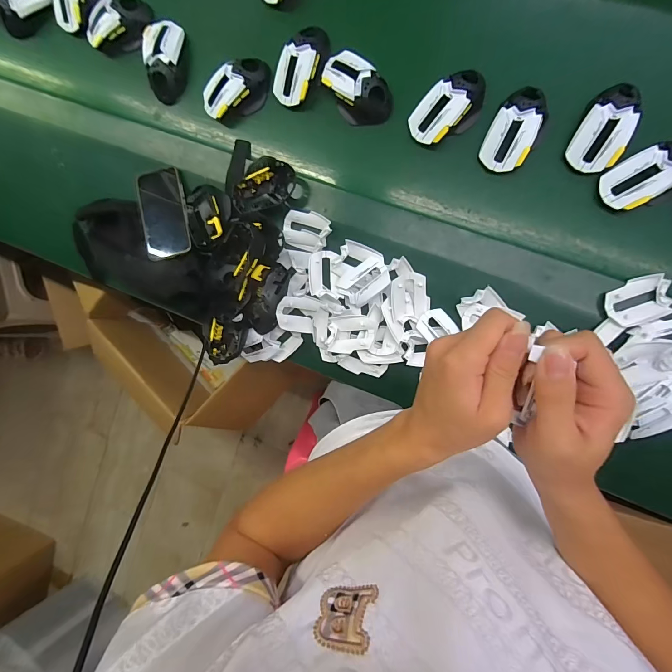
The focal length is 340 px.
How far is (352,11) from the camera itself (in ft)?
1.748

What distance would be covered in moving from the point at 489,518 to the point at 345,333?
344 millimetres

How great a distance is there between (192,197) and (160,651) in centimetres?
57.2

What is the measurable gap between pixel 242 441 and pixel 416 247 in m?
1.163

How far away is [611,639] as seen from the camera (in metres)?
0.227

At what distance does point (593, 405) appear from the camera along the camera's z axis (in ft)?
0.689

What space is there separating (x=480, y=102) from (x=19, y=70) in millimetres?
819

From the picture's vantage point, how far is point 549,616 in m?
0.232

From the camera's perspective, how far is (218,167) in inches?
22.88

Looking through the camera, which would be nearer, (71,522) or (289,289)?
(289,289)

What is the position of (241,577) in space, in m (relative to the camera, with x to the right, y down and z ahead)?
(-0.071, 0.181, 0.256)

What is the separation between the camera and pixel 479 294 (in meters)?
0.514

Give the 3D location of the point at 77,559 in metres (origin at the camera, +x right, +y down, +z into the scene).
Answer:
(-1.190, 1.027, 1.571)

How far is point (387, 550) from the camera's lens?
0.257 meters

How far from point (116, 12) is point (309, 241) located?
48.6 cm

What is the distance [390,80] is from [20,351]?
1.802m

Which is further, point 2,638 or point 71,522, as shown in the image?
point 71,522

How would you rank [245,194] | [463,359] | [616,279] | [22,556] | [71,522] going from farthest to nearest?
[71,522] → [22,556] → [245,194] → [616,279] → [463,359]

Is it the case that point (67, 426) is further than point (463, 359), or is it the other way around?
point (67, 426)

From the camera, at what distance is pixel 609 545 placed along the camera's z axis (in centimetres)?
25.1

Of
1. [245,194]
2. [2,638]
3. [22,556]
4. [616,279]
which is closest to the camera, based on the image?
[616,279]

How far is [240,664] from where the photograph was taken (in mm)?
183

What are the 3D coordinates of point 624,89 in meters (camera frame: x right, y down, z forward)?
(0.392, -0.335, 0.463)
